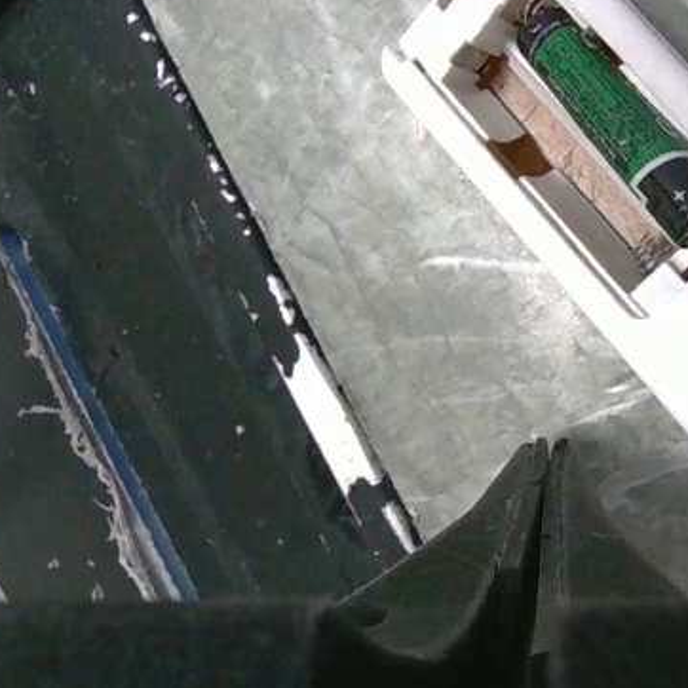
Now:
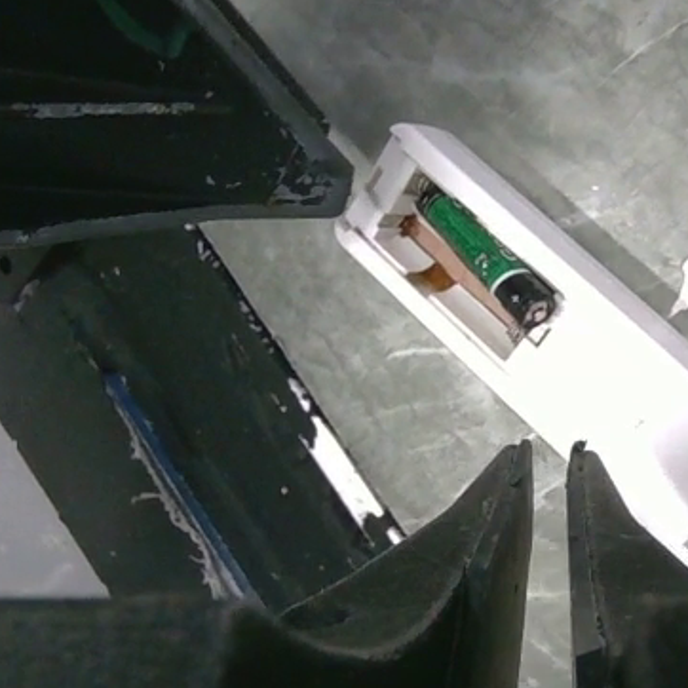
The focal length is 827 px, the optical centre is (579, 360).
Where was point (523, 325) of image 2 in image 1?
[676, 241]
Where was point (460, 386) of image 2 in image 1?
[526, 320]
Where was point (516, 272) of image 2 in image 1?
[677, 156]
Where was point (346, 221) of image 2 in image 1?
[400, 48]
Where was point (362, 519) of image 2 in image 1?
[348, 485]
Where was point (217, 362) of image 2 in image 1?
[165, 237]
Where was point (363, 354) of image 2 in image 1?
[385, 255]
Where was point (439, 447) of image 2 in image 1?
[480, 402]
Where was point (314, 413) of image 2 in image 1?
[299, 328]
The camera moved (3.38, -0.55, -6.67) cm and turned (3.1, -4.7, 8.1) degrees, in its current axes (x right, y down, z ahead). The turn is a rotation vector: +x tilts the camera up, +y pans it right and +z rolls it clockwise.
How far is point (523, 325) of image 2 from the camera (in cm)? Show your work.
In image 1: (676, 241)
Lens distortion: small
Without the rotation = (676, 241) rotated by (-3.1, 4.7, -8.1) degrees = (730, 268)
Parallax in x = 730 - 523 = 207 px
Pixels from centre = 730 - 579 = 151 px
Depth = (focal length × move right - pixels from centre × move ahead) / parallax = (827 × 3.38 - 151 × (-6.67)) / 207 = (2795.26 - (-1007.17)) / 207 = 3802.43 / 207 = 18.4 cm
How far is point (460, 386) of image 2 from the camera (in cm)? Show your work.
In image 1: (526, 320)
Lens distortion: small
Without the rotation = (526, 320) rotated by (-3.1, 4.7, -8.1) degrees = (592, 368)
Parallax in x = 592 - 460 = 132 px
Pixels from centre = 592 - 579 = 13 px
Depth = (focal length × move right - pixels from centre × move ahead) / parallax = (827 × 3.38 - 13 × (-6.67)) / 132 = (2795.26 - (-86.71)) / 132 = 2881.97 / 132 = 21.8 cm
